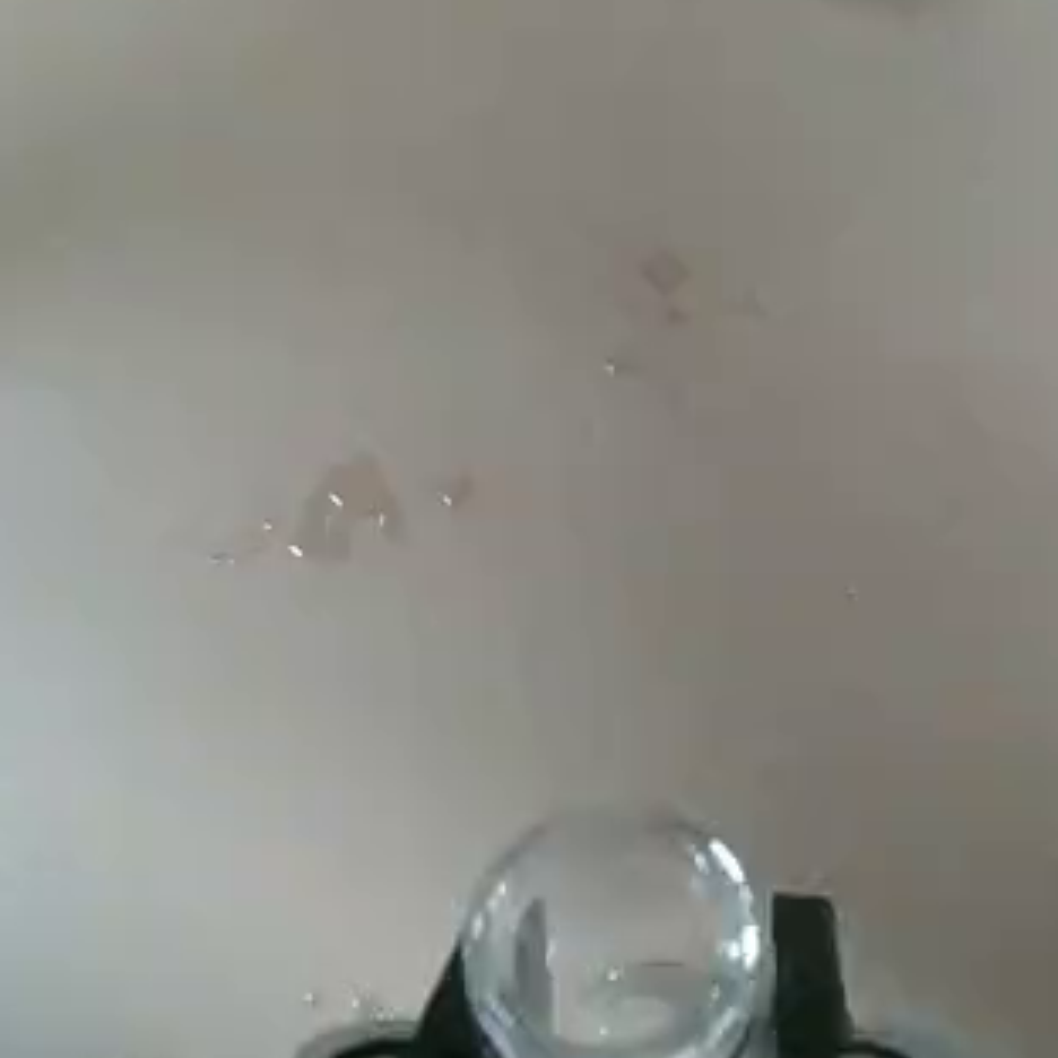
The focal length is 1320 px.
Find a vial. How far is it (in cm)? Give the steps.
Location: (612, 951)
Endpoints: (462, 971), (771, 971)
Apparent size = 771 − 462 = 309 px
Actual size ≈ 3.0 cm
Distance = focal length × actual size / apparent size = 1320 × 3.0 / 309 = 12.8 cm
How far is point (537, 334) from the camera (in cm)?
33.4
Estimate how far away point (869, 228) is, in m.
0.325
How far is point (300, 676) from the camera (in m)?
0.335
